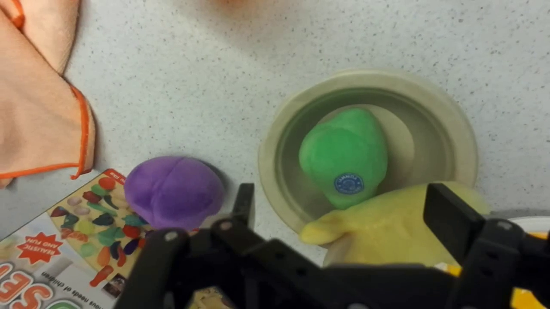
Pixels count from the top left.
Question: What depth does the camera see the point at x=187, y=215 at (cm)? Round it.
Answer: 25cm

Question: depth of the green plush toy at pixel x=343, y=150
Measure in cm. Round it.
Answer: 20cm

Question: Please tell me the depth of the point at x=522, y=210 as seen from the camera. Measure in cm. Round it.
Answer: 25cm

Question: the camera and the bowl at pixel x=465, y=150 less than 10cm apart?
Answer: no

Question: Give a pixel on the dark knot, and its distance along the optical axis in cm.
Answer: not in frame

